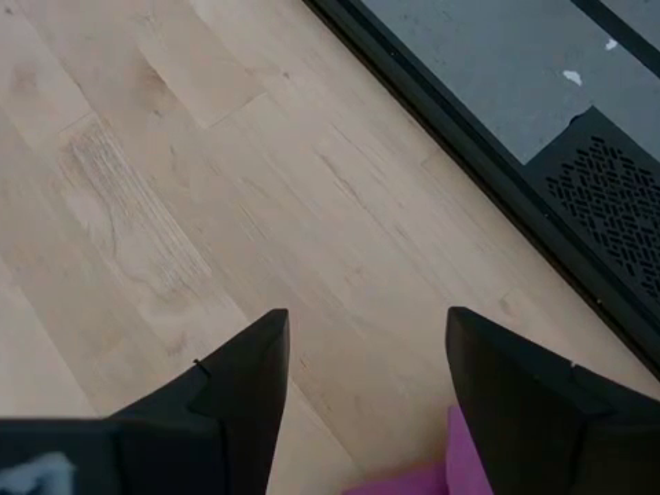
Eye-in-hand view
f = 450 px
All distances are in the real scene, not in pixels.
The straight-line distance between the spot at [422, 47] and the spot at [154, 180] is 123 centimeters.
Between the spot at [422, 47] and the spot at [249, 404], the lens is nearest to the spot at [249, 404].
Looking at the spot at [499, 384] and the spot at [612, 308], what sits nearer the lens is the spot at [499, 384].
The spot at [440, 112] sits 27 centimeters from the camera.
In camera coordinates, the spot at [62, 101] has a depth of 29 centimeters.
By my estimate, the spot at [154, 180] is 27 centimeters from the camera.
Straight-line distance, the spot at [440, 112] to the spot at [612, 308]: 15 centimeters.
